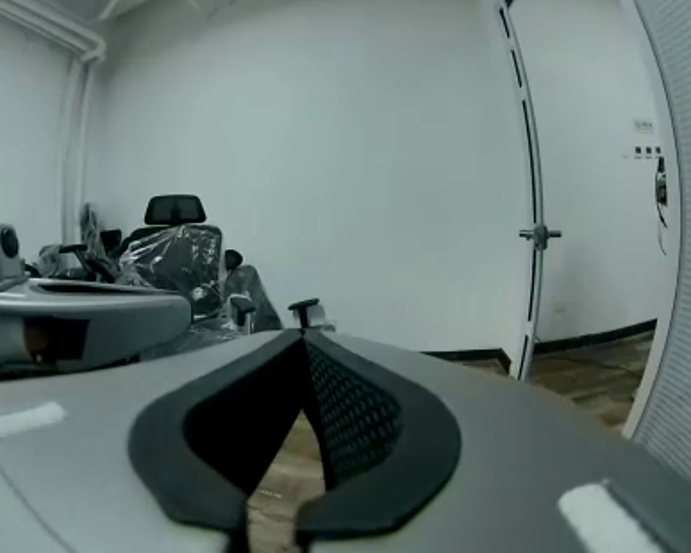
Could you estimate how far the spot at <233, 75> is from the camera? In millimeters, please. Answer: Its depth is about 1420 millimeters.
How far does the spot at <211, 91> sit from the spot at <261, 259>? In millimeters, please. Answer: Estimated: 1284 millimeters.
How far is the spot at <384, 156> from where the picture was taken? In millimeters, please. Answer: About 1480 millimeters.
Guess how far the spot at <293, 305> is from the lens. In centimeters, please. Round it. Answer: I'd say 172 centimeters.
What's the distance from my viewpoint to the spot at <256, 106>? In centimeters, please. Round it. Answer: 147 centimeters or so.
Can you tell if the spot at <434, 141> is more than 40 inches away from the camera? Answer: yep
